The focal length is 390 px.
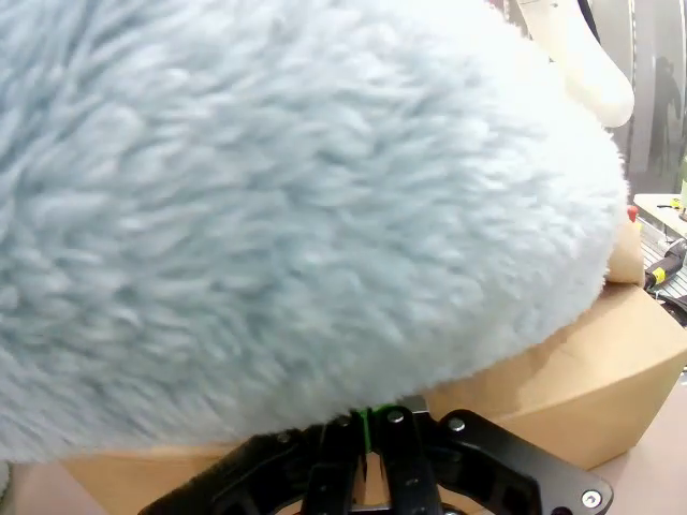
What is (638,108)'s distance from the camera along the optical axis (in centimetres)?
239.1

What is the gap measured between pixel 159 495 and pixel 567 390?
0.196m

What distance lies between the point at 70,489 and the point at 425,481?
278 mm

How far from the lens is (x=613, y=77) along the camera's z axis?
467mm

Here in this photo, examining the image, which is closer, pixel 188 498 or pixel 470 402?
pixel 188 498

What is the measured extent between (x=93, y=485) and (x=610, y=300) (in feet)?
1.014

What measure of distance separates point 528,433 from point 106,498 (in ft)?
0.694

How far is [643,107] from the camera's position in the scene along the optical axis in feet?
7.624

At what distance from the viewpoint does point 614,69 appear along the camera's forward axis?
474mm

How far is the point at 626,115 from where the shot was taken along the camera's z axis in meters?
0.499

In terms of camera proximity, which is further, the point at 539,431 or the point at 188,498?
the point at 539,431

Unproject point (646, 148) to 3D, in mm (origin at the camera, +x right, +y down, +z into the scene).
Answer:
(2565, -958, 2443)

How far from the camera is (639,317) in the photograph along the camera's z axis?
182 mm

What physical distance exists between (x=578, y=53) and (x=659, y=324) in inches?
20.08

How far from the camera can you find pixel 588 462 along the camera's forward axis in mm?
187

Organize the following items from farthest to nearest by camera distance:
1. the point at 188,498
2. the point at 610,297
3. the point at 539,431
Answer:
1. the point at 610,297
2. the point at 539,431
3. the point at 188,498

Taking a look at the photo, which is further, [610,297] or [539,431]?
[610,297]

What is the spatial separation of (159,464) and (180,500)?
7.4 cm

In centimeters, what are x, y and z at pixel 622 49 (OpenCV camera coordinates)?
(236.2, -179.1, 229.1)

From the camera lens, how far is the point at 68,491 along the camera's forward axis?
198 mm

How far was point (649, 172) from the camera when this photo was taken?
8.129 feet

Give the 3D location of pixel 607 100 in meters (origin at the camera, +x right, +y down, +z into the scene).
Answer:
(0.431, -0.263, 0.487)

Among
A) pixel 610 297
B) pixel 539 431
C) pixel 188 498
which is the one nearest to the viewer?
pixel 188 498
